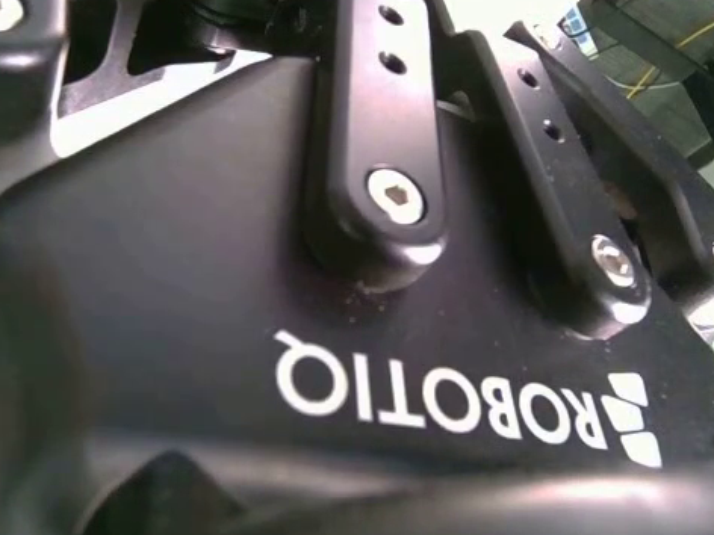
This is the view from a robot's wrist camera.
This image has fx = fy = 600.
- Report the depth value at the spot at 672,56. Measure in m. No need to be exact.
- Depth: 1.22 m.
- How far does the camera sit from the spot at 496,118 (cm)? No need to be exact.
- 10 cm or so.
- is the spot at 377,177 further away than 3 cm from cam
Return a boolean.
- true
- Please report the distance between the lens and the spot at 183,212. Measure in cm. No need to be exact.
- 7 cm.
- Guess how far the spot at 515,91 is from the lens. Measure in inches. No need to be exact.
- 4 in or so.
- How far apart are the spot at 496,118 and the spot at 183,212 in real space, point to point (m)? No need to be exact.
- 0.06 m
